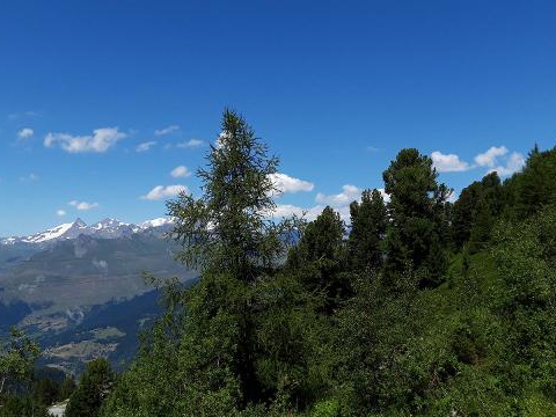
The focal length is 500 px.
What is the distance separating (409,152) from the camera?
74468mm

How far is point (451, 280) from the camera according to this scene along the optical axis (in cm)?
6292

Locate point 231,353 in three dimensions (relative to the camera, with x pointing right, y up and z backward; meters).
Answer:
(-2.44, -7.54, -25.85)

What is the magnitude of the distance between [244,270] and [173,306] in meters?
4.52

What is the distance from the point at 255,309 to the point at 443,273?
161 feet

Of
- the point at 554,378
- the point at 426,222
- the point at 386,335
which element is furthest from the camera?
the point at 426,222

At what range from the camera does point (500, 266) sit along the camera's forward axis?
25677 mm

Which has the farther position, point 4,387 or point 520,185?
point 520,185

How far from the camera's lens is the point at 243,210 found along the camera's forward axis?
94.4 ft

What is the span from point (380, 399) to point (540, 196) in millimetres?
59033

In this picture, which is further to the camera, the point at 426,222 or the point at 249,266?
the point at 426,222

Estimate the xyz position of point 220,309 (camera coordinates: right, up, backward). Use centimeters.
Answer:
(-284, -500, -2459)

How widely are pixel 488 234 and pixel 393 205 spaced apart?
1915 centimetres

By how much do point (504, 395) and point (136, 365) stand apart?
1627 cm

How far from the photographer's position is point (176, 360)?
65.3 ft

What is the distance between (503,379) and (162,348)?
15437 mm

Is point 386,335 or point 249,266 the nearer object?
point 386,335

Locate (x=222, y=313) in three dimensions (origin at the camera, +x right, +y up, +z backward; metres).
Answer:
(-2.79, -5.29, -25.14)

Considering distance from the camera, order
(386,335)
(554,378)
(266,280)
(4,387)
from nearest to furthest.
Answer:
(554,378)
(386,335)
(266,280)
(4,387)

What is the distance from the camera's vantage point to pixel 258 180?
1139 inches

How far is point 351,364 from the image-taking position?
23973 mm

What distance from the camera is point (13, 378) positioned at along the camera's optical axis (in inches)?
1323

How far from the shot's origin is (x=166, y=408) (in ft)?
60.9
